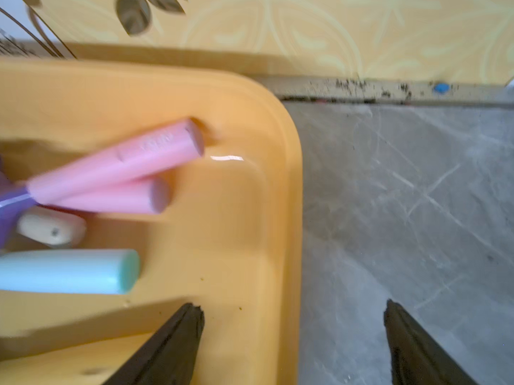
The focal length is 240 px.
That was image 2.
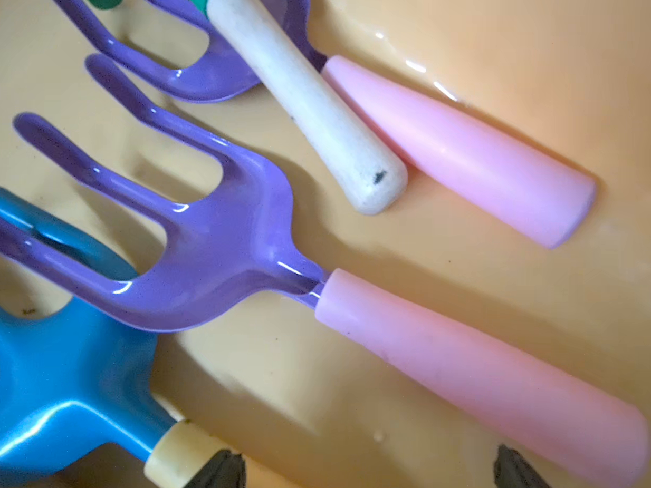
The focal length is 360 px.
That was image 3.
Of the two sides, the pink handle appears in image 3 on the right.
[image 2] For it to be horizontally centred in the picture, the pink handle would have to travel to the right.
